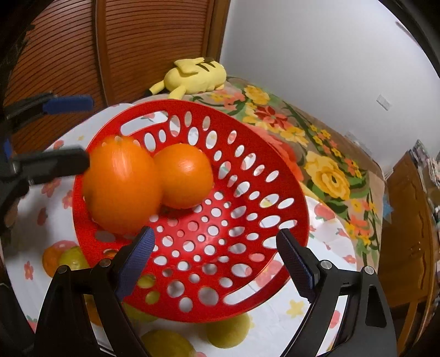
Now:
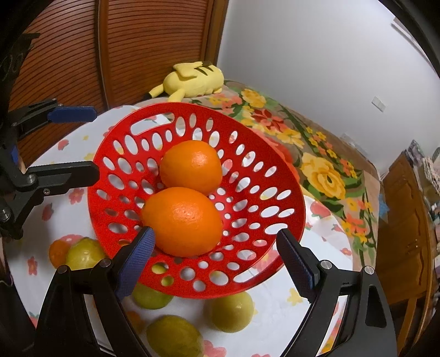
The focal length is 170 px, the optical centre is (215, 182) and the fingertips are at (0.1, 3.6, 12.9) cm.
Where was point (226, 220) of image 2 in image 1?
[222, 227]
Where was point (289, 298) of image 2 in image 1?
[289, 310]
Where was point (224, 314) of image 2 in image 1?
[219, 330]
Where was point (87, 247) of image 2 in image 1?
[77, 257]
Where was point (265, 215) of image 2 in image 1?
[264, 223]
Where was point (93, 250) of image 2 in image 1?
[82, 260]
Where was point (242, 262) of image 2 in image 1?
[236, 279]
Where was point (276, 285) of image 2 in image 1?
[275, 299]
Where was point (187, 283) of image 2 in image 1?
[174, 301]
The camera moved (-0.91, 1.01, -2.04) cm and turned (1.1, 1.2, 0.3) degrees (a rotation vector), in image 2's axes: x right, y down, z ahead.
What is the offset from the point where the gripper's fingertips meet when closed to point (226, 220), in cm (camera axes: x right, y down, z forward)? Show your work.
Match in image 1: (222, 227)
Lens distortion: too large to triangulate
Depth: about 24.0 cm
Right of the camera = (x - centre x) * depth / focal length = (226 - 215) * 24.0 / 170 = 1.6 cm
Down from the camera = (y - centre y) * depth / focal length = (220 - 182) * 24.0 / 170 = 5.4 cm
Offset = (right, down, depth) - fingertips = (1.6, 5.4, 24.0) - (0.1, 3.6, 12.9) = (1.5, 1.8, 11.1) cm
Between the fingers? no
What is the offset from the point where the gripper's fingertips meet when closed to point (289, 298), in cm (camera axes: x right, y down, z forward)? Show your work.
Match in image 1: (289, 310)
Lens distortion: too large to triangulate
Depth: about 18.0 cm
Right of the camera: about 10.4 cm
Down from the camera: about 16.5 cm
Offset = (right, down, depth) - fingertips = (10.4, 16.5, 18.0) - (0.1, 3.6, 12.9) = (10.3, 12.9, 5.1) cm
Between the fingers? no
